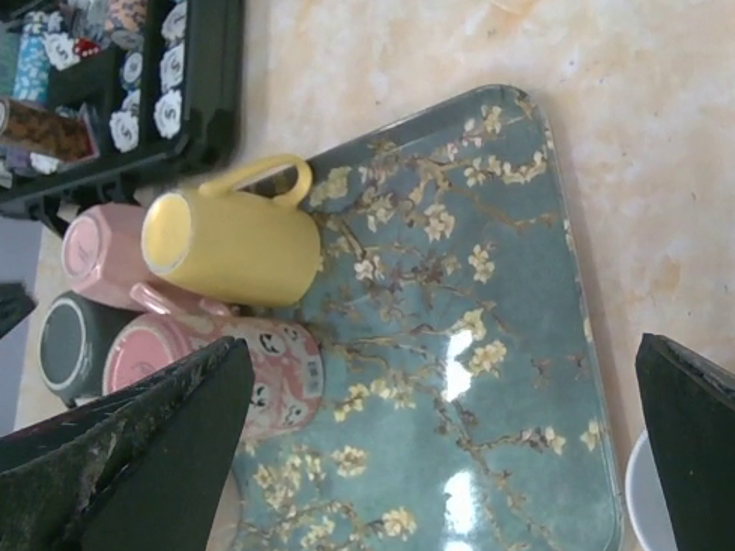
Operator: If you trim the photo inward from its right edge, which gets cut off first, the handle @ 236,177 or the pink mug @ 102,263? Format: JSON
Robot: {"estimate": "the handle"}
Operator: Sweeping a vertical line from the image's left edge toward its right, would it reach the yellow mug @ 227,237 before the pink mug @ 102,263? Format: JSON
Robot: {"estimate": "no"}
